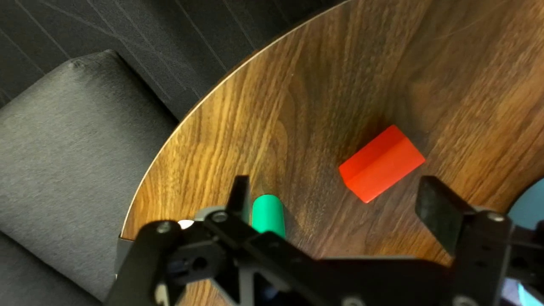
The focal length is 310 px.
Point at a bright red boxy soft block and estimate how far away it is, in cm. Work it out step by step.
Location: (388, 158)
Edges: (349, 188), (410, 141)
Size in pixels = √((410 - 349)² + (188 - 141)²) = 77 px
Actual size ≈ 5.9 cm
Distance from the camera = focal length × actual size / size in pixels = 310 × 5.9 / 77 = 23.8 cm
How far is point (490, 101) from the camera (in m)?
0.26
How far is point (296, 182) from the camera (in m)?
0.28
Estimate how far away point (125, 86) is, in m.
1.03
